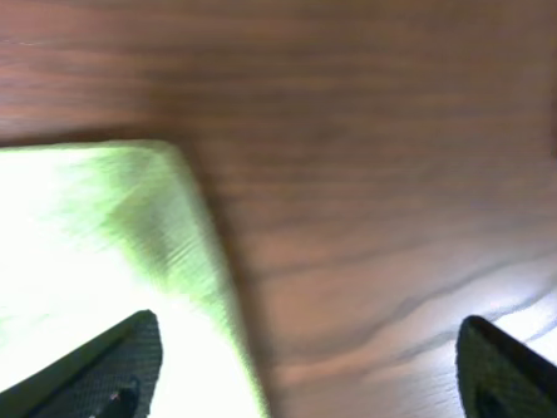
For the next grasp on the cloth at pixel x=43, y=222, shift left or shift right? left
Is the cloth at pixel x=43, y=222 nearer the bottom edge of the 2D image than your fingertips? no
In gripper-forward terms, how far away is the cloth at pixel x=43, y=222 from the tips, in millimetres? 32
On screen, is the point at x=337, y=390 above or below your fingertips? below
